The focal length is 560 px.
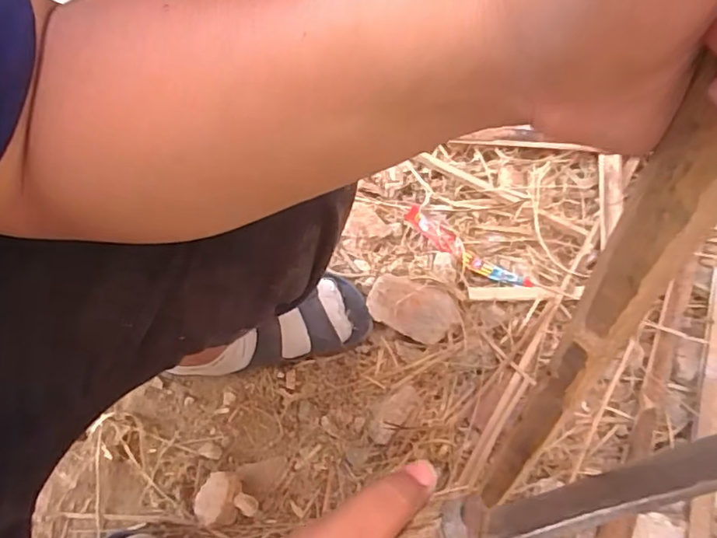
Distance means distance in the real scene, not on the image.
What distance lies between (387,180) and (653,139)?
617 mm

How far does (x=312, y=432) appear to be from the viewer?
0.68 m

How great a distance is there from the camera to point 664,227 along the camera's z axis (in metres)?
0.19

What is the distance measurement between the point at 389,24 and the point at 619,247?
119 millimetres

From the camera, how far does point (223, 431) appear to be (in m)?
0.69

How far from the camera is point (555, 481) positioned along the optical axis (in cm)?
66.3

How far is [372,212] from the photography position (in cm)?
74.2

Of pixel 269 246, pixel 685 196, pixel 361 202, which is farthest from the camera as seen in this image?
pixel 361 202

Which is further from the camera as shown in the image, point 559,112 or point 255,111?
point 255,111

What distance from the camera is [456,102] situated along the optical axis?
172 millimetres

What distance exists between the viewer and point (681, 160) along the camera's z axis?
0.17 m

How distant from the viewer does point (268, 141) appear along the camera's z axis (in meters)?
0.20

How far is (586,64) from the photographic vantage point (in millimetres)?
133

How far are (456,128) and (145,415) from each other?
2.060 feet

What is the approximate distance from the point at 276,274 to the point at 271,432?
0.41 metres

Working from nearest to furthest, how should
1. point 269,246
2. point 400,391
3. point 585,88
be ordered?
point 585,88, point 269,246, point 400,391

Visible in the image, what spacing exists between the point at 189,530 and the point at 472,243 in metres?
0.49

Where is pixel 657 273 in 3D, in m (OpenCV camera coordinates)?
(0.107, 0.002, 0.200)

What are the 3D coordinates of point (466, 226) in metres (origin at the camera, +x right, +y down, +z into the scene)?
(0.146, -0.057, 0.752)

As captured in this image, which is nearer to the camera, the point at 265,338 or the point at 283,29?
the point at 283,29

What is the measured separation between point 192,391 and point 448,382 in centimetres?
31.9

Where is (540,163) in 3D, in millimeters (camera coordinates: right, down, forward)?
(249, -144, 766)

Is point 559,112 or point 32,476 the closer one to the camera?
point 559,112
